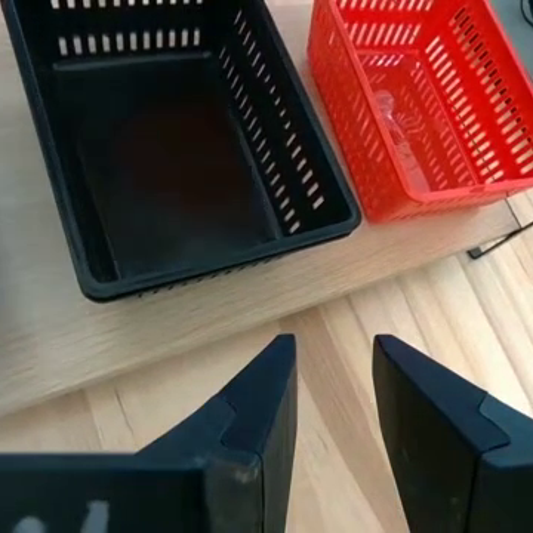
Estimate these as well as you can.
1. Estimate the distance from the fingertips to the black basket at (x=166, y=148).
Around 184 millimeters.
